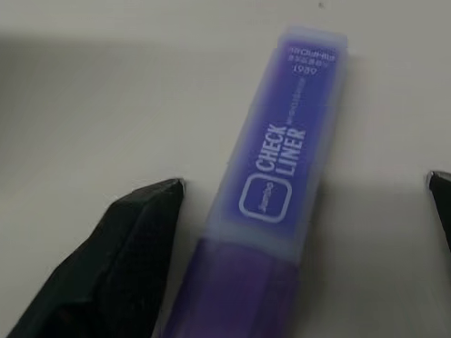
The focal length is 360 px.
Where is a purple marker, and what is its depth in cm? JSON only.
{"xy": [229, 313], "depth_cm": 7.6}
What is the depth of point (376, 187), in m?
0.107
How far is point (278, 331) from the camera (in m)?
0.078
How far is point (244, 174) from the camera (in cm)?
9.4
